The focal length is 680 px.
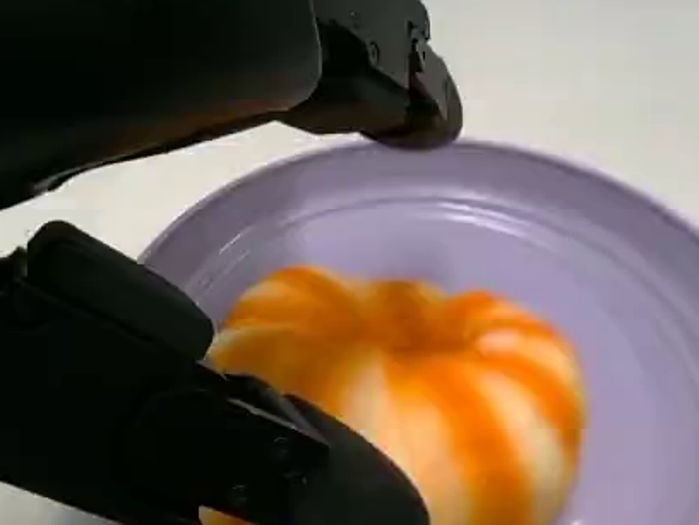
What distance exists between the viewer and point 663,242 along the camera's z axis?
0.718 ft

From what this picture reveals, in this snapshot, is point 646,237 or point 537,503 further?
point 646,237

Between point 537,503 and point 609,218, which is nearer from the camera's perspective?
point 537,503

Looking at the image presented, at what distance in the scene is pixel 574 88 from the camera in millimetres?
315

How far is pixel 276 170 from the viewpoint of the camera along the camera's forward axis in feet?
0.811

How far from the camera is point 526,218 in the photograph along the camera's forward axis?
0.245 m

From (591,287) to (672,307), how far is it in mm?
25

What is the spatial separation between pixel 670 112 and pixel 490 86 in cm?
7.9

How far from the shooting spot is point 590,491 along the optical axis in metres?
0.178

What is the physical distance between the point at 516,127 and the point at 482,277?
95 millimetres

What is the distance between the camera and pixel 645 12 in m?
0.359

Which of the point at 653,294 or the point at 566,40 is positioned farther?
the point at 566,40

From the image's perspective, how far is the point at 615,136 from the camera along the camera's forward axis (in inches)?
11.31

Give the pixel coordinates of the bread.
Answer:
(417, 445)

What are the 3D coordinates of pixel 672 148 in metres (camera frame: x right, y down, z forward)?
(0.132, -0.047, 0.279)

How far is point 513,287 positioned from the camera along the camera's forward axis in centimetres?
22.8

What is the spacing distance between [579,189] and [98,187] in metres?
0.196

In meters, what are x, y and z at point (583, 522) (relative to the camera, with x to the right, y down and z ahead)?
(0.060, 0.067, 0.173)
